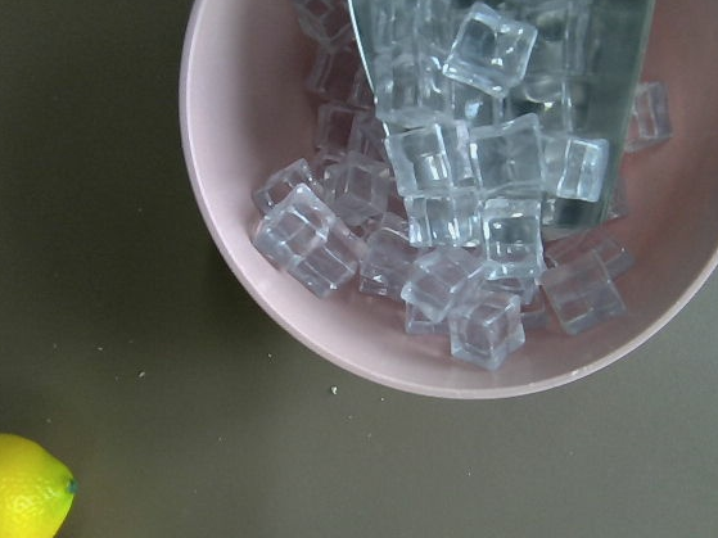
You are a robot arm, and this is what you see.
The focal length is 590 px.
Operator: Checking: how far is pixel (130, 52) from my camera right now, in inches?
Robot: Its depth is about 11.6 inches.
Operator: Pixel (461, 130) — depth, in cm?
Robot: About 21.3 centimeters.
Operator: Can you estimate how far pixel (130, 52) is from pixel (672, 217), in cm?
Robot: They're about 25.9 centimeters apart.
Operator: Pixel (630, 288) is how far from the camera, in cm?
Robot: Roughly 23.4 centimeters.
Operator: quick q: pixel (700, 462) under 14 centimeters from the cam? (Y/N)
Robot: N
